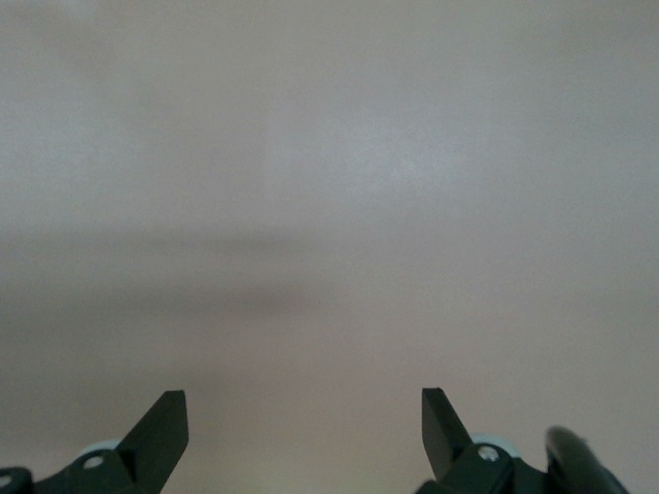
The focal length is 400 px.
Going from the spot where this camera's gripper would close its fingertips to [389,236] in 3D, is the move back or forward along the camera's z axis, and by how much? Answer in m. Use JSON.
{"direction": "forward", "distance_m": 0.458}

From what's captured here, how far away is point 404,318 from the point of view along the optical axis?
0.637 meters

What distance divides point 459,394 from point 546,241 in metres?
0.284

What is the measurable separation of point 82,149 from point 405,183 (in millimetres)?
494

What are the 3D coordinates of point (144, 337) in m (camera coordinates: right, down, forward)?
(-0.298, 0.141, 0.631)

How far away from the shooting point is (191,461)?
0.661 metres

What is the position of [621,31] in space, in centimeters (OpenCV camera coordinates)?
(43.1, -32.4, 58.8)

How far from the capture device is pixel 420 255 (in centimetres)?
62.6

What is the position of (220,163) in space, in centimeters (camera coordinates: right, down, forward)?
(-16.9, -13.0, 60.6)

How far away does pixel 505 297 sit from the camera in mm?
636

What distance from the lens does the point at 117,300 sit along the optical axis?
625 mm

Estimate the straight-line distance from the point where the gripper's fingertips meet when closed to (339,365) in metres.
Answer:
0.497

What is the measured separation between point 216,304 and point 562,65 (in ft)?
2.108

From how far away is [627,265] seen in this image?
2.072 feet

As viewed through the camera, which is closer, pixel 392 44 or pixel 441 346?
pixel 392 44

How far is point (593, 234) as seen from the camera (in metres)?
0.625

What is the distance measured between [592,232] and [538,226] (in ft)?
0.291

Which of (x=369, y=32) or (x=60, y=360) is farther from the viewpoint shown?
(x=60, y=360)

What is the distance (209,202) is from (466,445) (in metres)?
0.562

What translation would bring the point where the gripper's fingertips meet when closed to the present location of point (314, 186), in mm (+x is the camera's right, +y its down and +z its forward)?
(-16, -155, 448)

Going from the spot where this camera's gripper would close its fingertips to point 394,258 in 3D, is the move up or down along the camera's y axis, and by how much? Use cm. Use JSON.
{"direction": "up", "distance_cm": 4.4}

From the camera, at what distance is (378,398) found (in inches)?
25.63

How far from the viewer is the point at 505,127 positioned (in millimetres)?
604

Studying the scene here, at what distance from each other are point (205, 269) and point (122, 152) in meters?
0.217
